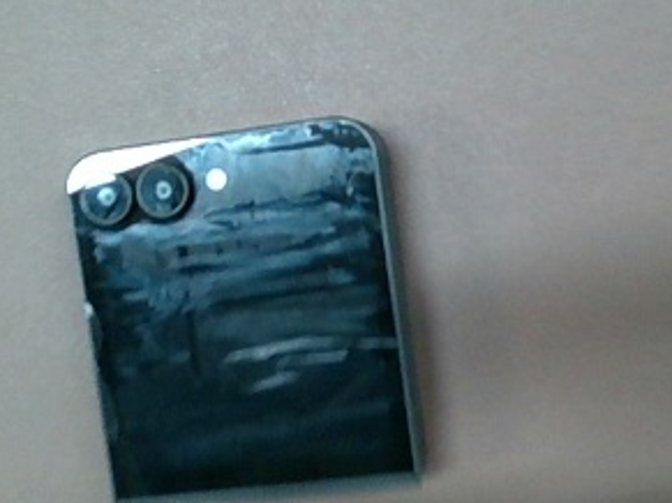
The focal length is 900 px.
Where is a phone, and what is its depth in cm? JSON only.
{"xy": [236, 250], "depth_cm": 20.9}
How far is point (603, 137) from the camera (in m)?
0.209
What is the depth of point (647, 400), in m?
0.213
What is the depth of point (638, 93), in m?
0.208
